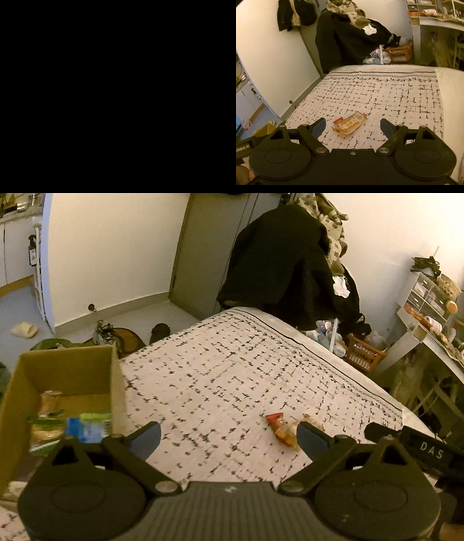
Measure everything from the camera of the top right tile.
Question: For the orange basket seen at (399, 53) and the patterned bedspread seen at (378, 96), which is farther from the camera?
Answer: the orange basket

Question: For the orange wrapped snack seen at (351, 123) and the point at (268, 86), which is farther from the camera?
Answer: the point at (268, 86)

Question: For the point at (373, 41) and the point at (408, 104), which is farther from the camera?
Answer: the point at (373, 41)

